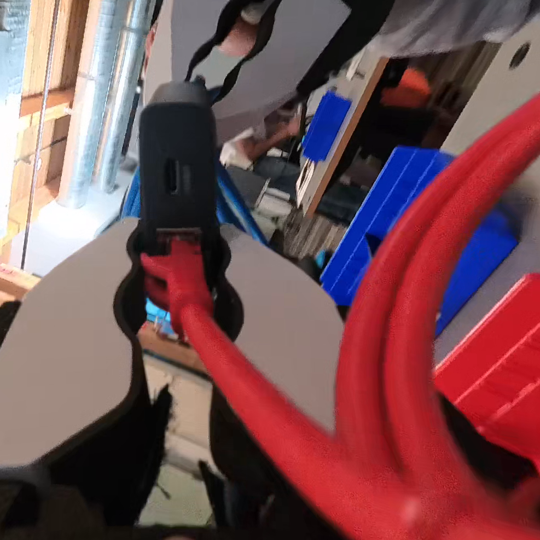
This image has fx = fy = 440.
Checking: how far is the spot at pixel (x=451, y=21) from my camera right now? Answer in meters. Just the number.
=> 0.301
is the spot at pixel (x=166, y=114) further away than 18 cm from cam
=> nope
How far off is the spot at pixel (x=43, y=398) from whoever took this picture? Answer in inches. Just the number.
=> 2.6
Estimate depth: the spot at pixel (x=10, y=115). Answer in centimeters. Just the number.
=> 262.4
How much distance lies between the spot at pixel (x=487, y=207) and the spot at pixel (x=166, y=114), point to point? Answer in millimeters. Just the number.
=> 65
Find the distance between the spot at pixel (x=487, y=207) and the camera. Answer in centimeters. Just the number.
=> 8.1
